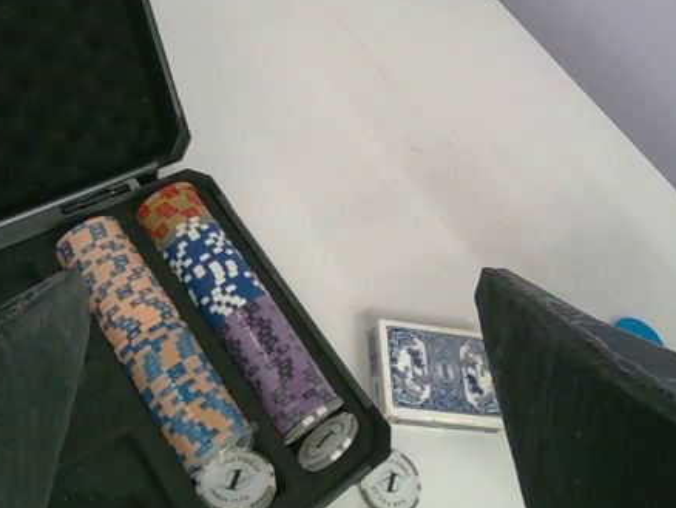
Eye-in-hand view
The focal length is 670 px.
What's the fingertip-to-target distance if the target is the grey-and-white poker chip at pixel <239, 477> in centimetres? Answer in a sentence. That's about 21.9 centimetres.
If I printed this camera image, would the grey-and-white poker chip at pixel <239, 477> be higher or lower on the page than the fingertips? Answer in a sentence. In the camera image, the grey-and-white poker chip at pixel <239, 477> appears lower than the fingertips.
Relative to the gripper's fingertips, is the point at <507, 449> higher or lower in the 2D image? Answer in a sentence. The point at <507, 449> is lower in the 2D image.
